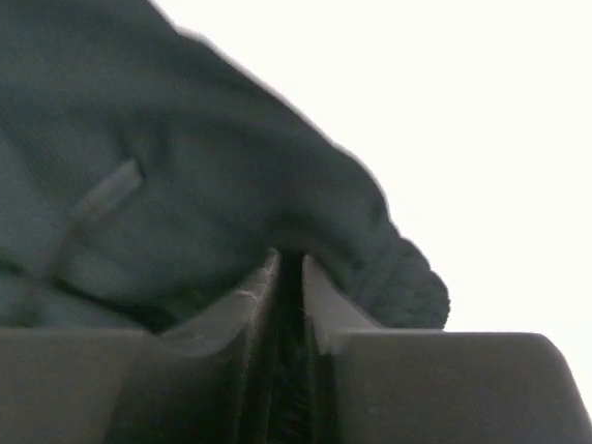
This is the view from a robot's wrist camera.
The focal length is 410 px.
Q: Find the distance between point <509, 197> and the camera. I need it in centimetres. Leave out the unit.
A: 25.4
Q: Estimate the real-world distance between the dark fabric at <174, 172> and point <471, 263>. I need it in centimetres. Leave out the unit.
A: 18.8
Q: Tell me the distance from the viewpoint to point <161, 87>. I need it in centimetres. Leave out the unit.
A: 16.3
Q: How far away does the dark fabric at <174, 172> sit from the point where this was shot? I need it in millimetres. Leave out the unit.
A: 169
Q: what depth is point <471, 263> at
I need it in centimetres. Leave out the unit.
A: 25.4
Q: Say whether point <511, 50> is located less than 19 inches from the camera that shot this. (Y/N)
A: Y
